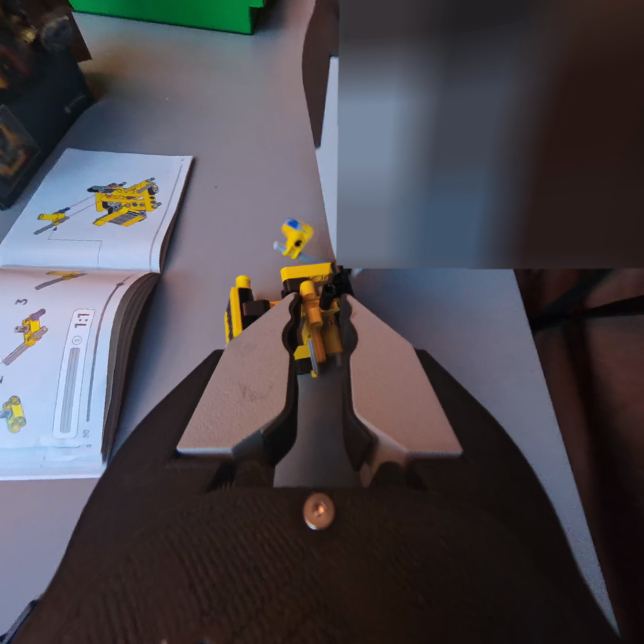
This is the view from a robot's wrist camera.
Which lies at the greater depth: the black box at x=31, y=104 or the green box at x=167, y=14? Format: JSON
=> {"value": "green box"}
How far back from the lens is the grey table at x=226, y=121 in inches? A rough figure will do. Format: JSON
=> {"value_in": 10}
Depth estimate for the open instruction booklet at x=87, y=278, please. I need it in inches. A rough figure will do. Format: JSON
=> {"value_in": 6}
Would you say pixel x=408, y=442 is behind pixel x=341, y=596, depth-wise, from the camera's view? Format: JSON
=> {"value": true}
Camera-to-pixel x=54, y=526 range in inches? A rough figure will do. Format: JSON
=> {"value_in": 5}
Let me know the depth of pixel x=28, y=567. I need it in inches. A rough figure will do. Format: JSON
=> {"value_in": 5}
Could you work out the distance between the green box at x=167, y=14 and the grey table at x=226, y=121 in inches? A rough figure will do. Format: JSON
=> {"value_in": 8}
